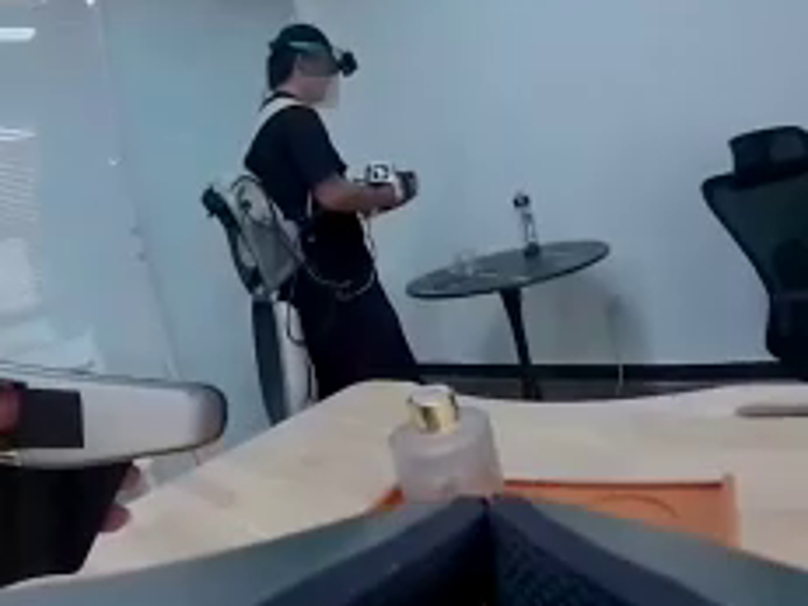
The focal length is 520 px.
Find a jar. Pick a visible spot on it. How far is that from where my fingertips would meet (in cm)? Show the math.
Where the fingertips would meet: pixel (451, 483), depth ≈ 10.7 cm
Jar: pixel (449, 443), depth ≈ 30.4 cm
Forward = object depth - fingertip depth = 30.4 - 10.7 = 19.7 cm
Right of the fingertips ≈ -1.4 cm
Down from the fingertips ≈ 7.2 cm
Distance = √(forward² + right² + down²) = √(19.7² + (-1.4)² + 7.2²) = 21.0 cm
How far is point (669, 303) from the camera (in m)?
2.148
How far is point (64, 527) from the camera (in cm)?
16.1
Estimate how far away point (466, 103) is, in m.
2.469
